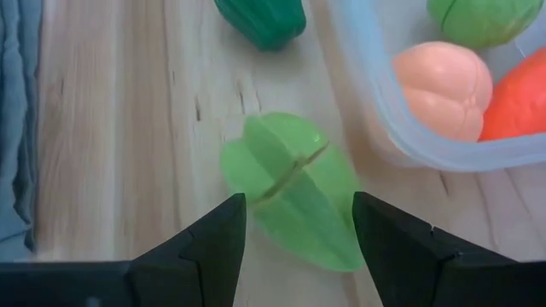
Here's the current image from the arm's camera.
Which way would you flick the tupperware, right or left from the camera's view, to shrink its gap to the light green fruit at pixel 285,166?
left

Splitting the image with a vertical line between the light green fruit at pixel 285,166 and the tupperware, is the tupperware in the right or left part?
right

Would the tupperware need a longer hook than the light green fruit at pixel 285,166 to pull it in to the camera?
yes

